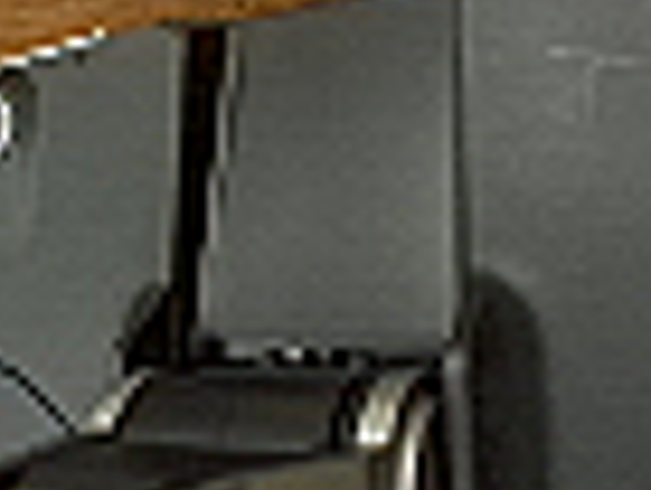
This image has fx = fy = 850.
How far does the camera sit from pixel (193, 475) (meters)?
The depth is 0.322 meters.
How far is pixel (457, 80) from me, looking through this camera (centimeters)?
It's 52.0 centimeters away.
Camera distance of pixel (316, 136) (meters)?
Its depth is about 0.559 meters.
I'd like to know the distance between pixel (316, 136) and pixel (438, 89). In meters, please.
0.086 meters
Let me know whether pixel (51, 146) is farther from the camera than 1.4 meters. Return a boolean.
false
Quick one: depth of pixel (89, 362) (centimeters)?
It's roughly 55.9 centimeters from the lens.
